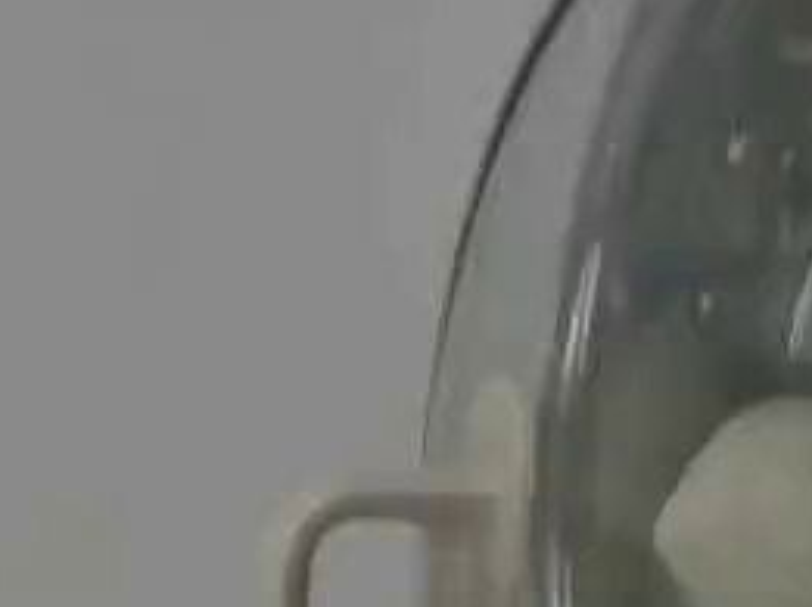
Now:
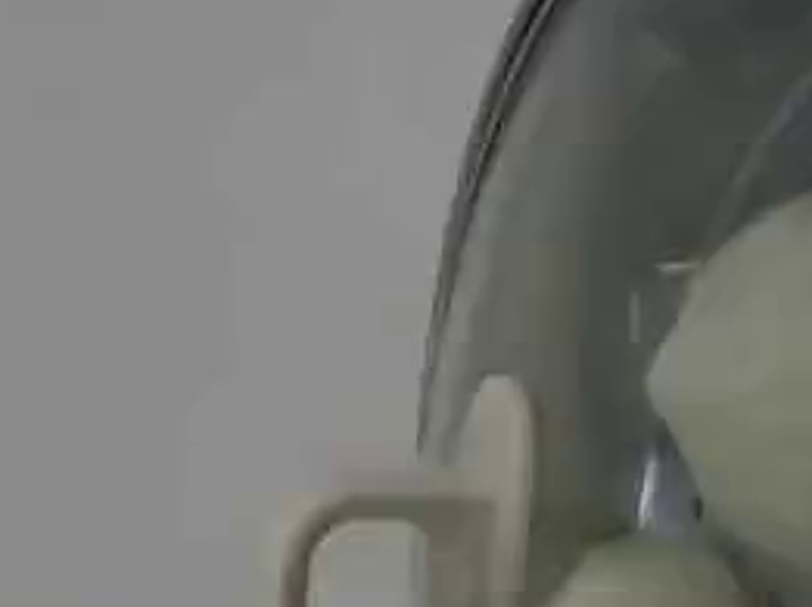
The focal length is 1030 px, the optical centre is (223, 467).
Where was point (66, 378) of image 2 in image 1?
[163, 264]
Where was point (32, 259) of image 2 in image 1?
[139, 139]
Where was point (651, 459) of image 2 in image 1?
[801, 329]
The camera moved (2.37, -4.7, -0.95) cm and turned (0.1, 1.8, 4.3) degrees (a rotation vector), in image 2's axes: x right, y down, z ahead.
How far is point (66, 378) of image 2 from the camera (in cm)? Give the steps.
Match in image 1: (163, 264)
Lens distortion: small
Corrected for the turn = (163, 264) rotated by (-0.1, -1.8, -4.3) degrees = (115, 272)
Disparity in y = 272 - 378 = -106 px
Pixels from centre = 272 - 467 = -195 px
Depth = (focal length * move down - pixels from centre * move ahead) / disparity = (1030 * (-4.7) - (-195) * (-0.95)) / (-106) = (-4841 - 185.25) / (-106) = -5026.25 / (-106) = 47.4 cm
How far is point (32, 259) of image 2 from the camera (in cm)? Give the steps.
Match in image 1: (139, 139)
Lens distortion: small
Corrected for the turn = (139, 139) rotated by (-0.1, -1.8, -4.3) degrees = (82, 148)
Disparity in y = 148 - 259 = -111 px
Pixels from centre = 148 - 467 = -319 px
Depth = (focal length * move down - pixels from centre * move ahead) / disparity = (1030 * (-4.7) - (-319) * (-0.95)) / (-111) = (-4841 - 303.05) / (-111) = -5144.05 / (-111) = 46.3 cm
